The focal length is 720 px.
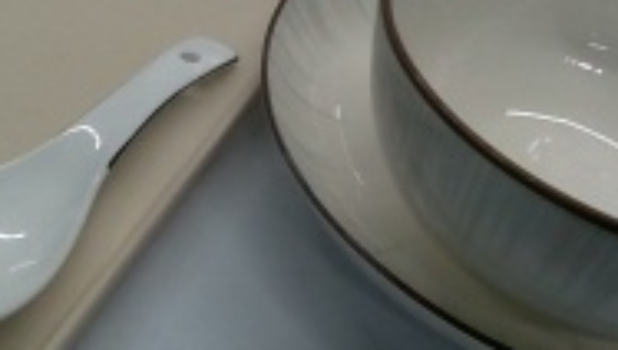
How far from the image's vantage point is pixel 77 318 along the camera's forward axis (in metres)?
0.160

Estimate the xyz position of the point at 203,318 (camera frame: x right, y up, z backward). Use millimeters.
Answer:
(-26, -35, -176)

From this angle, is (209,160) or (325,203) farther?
(209,160)

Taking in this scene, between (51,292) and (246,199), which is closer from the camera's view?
(51,292)

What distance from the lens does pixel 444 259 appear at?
0.534 ft

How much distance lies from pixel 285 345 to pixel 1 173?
0.083 meters

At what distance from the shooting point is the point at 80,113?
0.687 ft

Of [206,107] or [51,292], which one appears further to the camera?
[206,107]

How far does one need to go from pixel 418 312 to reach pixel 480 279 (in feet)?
0.049

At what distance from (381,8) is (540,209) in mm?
53

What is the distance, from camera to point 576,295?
0.132 metres

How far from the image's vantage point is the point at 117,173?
0.644 ft

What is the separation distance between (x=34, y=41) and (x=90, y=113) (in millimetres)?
51

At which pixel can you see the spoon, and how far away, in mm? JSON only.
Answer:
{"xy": [61, 186], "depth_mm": 178}

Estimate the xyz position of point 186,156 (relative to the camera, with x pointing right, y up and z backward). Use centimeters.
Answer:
(-3.5, 0.5, -20.4)

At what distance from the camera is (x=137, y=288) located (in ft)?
0.583

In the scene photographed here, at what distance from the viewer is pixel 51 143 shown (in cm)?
18.5

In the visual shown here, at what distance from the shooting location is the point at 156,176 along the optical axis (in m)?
0.198
